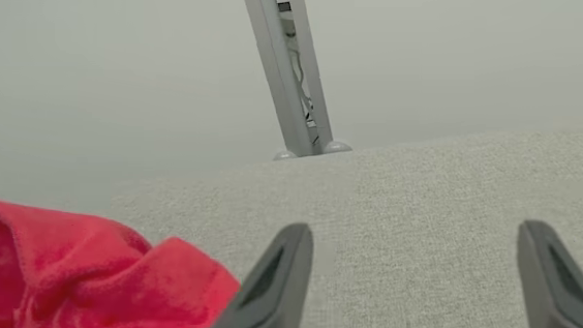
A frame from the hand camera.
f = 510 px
Which is closer to the camera if you compare point [298, 122] and point [25, 260]? Format: JSON
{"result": "point [25, 260]"}

Point [62, 79] is it farther from camera than point [432, 194]? Format: JSON
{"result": true}

How far is point [449, 225] from me, looking through this camera (cm)? Round it. Format: JSON
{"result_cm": 29}

Point [433, 81] — depth (cm)? Round it. Format: JSON
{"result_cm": 67}

What's the camera depth reading for point [446, 92] (cm)? Round it. Format: JSON
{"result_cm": 67}

Point [432, 194] to point [25, 260], how far (cm)? Round it. Format: JSON
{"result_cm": 22}

How far does point [433, 81] sit from point [62, 79] (cm)? Round it. Format: JSON
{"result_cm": 47}

